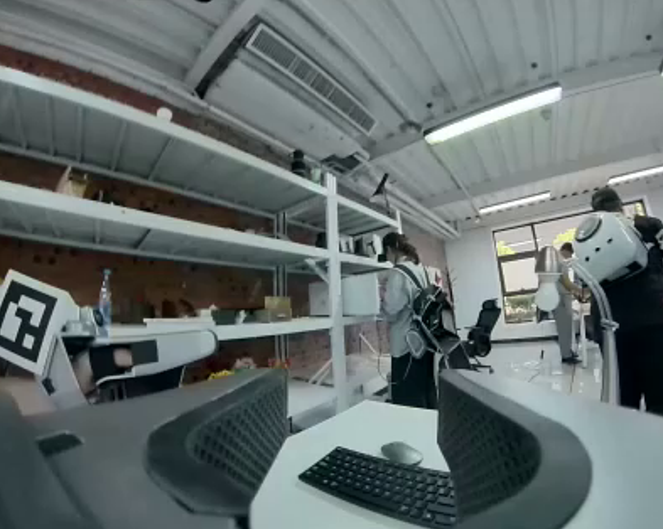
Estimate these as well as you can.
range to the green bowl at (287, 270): Not in this picture
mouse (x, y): (400, 455)
